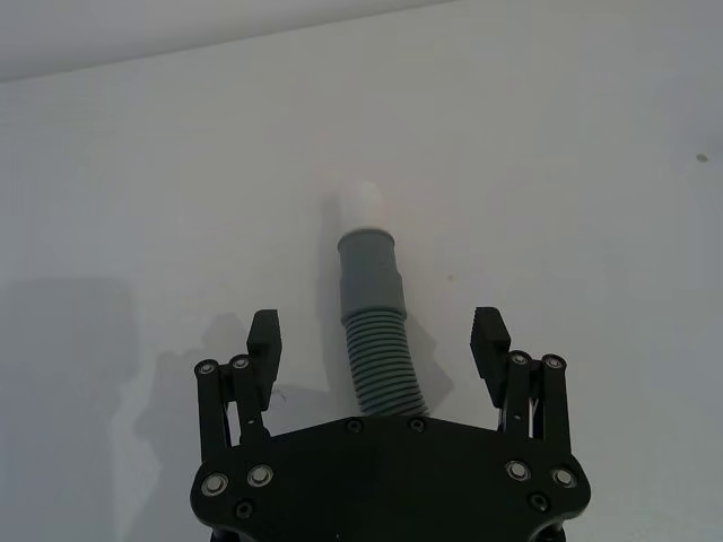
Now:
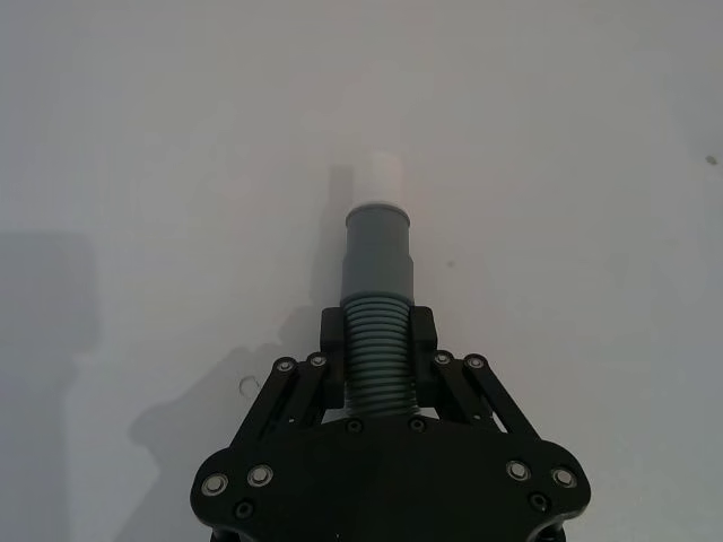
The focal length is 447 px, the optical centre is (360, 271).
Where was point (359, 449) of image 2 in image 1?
on the gripper
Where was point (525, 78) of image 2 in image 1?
[511, 96]
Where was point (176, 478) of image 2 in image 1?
hidden
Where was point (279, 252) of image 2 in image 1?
[289, 277]
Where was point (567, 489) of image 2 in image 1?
on the gripper
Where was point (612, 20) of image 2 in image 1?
[595, 32]
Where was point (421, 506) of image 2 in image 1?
on the gripper
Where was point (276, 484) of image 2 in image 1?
on the gripper
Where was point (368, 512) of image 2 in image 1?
on the gripper
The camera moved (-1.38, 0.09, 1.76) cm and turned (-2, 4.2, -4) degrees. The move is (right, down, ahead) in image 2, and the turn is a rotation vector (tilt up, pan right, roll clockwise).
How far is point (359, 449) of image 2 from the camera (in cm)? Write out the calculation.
Same point in image 1: it moves with the camera, so can't triangulate
Estimated depth ~ 10.2 cm
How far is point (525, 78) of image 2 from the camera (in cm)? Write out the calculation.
Same point in image 1: (511, 96)
Lens distortion: small
Corrected for the turn = (511, 96) rotated by (2, -4.2, 4) degrees = (489, 92)
Parallax in x = 489 - 525 = -36 px
Pixels from centre = 489 - 360 = 129 px
Depth = (focal length * move right - pixels from centre * move ahead) / parallax = (447 * (-1.38) - 129 * 1.76) / (-36) = (-616.86 - 227.04) / (-36) = -843.9 / (-36) = 23.4 cm
